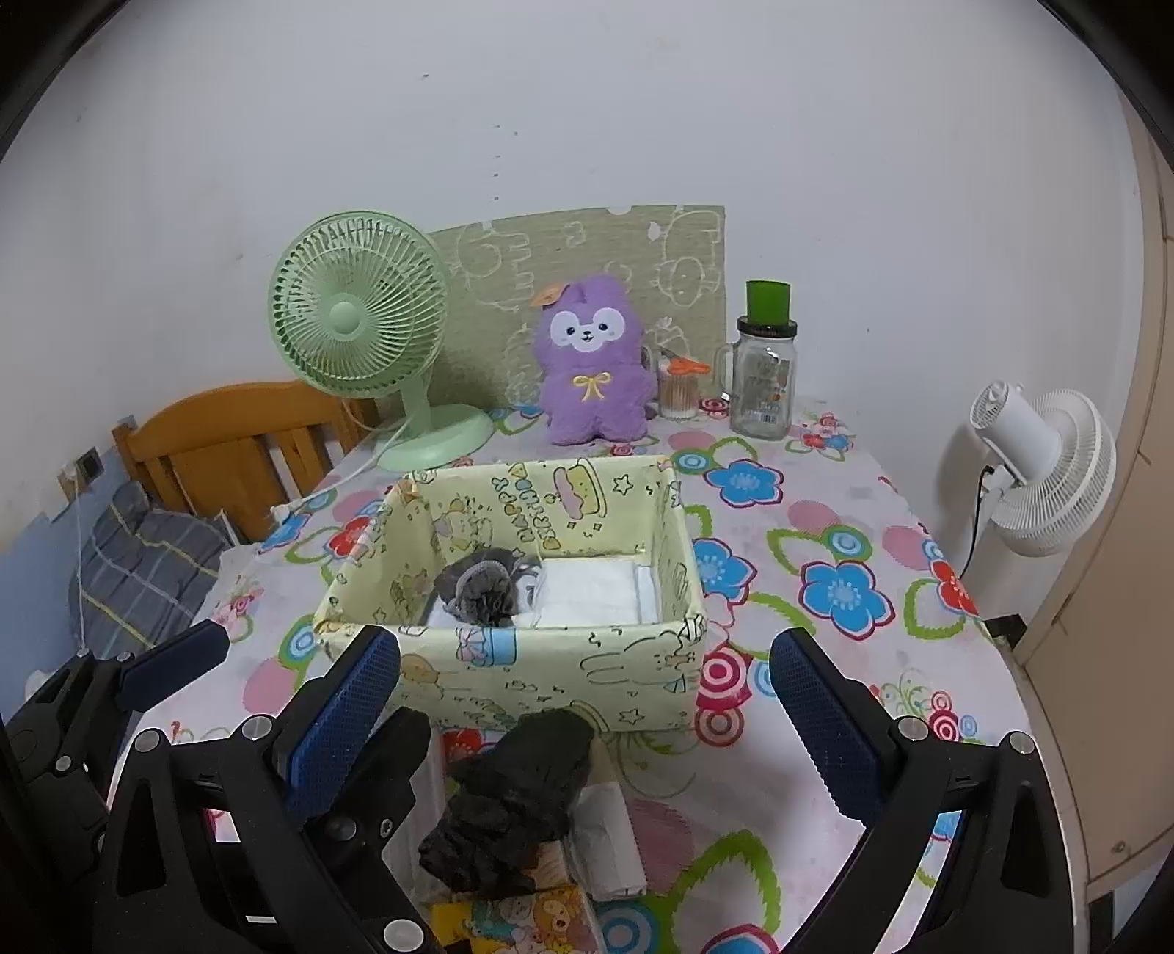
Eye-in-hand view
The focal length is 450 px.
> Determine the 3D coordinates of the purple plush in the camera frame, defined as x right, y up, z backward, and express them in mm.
(16, 136, -511)
